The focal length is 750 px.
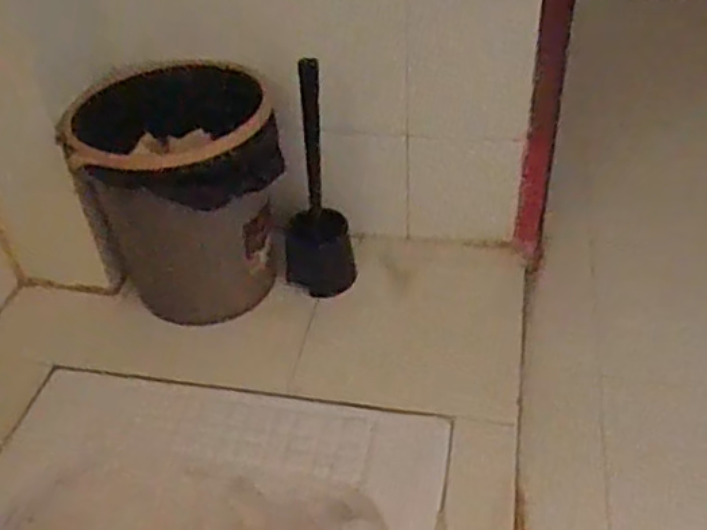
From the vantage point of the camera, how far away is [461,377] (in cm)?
102.7

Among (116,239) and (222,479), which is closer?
(222,479)

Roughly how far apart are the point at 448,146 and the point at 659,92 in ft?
2.41

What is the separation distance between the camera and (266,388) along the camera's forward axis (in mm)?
1031

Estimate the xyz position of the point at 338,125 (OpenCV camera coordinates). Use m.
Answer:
(-0.023, -0.218, 1.175)

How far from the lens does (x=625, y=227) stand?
1380mm

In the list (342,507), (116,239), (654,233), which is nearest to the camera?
(342,507)

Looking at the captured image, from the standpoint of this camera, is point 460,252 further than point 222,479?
Yes

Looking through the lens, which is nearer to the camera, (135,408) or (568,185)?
(135,408)

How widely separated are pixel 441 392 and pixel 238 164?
1.354 ft

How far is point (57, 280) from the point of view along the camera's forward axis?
121.6 centimetres

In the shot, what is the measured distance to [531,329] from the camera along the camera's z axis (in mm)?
1144

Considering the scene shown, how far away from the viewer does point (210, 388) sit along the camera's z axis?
3.381ft

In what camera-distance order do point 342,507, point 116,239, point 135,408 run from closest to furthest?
point 342,507, point 135,408, point 116,239

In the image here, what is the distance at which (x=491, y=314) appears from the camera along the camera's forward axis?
1.09 meters

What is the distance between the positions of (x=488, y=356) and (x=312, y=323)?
0.853ft

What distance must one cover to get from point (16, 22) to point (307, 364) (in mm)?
621

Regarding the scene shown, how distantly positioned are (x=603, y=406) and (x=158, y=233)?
66.9cm

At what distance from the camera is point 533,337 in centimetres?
113.1

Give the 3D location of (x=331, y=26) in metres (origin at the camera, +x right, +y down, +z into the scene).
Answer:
(-0.032, -0.353, 1.115)

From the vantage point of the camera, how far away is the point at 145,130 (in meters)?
1.08

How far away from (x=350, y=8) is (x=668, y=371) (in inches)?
27.40

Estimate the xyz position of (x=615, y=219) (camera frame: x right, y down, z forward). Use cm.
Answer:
(47.9, -8.3, 139.5)
